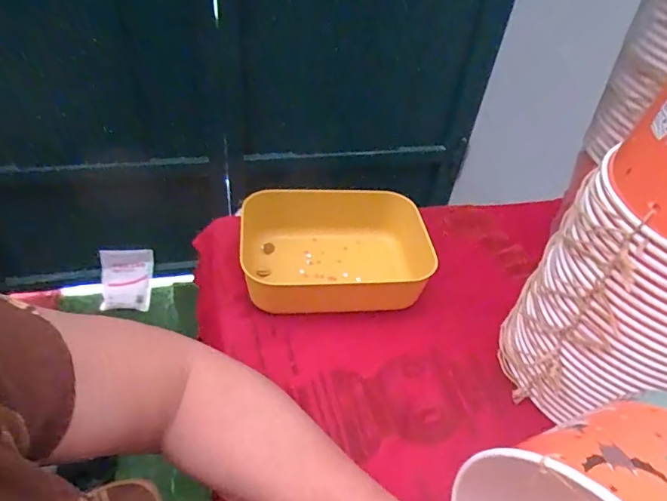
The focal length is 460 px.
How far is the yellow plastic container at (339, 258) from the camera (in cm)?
49.2
